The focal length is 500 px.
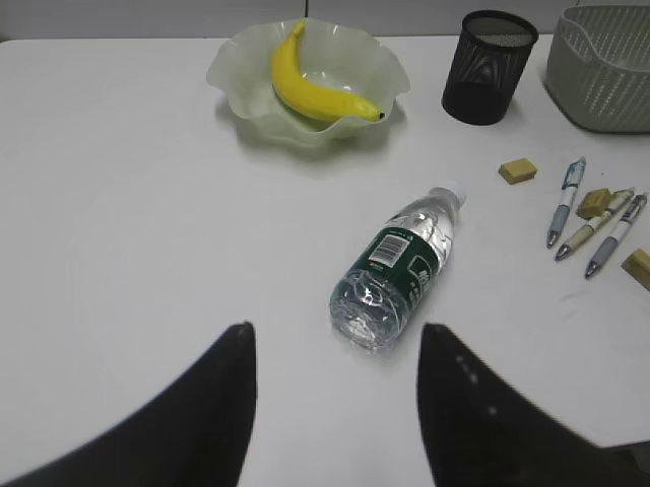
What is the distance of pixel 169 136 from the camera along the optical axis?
0.526 m

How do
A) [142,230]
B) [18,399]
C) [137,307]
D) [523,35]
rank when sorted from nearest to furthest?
[18,399], [137,307], [142,230], [523,35]

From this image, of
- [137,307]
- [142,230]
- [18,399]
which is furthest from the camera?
[142,230]

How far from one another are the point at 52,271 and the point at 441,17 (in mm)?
577

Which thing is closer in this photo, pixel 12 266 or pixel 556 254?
pixel 12 266

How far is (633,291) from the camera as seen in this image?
436mm

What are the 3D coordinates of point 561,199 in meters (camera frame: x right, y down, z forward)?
(0.235, -0.025, 0.501)

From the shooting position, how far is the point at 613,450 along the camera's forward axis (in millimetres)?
344

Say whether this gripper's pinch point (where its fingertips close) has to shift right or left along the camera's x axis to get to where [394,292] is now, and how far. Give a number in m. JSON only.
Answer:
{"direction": "right", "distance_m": 0.047}

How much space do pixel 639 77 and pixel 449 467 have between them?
1.803ft

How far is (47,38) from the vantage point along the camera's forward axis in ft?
2.074

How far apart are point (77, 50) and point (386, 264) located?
1.623ft

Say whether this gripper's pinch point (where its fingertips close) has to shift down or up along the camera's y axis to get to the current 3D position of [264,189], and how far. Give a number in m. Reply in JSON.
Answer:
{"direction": "up", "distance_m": 0.069}

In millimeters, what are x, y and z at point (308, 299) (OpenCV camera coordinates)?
(-14, 62, 405)

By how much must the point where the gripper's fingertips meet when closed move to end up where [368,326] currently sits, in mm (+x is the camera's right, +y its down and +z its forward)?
(28, 38, 240)

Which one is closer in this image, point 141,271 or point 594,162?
point 141,271

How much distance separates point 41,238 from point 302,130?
9.90 inches

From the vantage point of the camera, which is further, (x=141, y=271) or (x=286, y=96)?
(x=286, y=96)

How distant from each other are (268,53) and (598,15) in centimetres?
40.3

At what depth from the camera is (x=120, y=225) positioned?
1.451 ft

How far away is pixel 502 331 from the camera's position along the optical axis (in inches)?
15.77

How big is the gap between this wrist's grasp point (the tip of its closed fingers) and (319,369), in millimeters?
258

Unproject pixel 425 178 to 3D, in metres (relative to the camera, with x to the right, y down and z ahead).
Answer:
(0.102, -0.048, 0.514)

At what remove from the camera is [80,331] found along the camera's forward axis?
1.227 feet

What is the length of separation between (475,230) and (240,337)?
39.7cm

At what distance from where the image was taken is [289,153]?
522 mm

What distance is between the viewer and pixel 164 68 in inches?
23.90
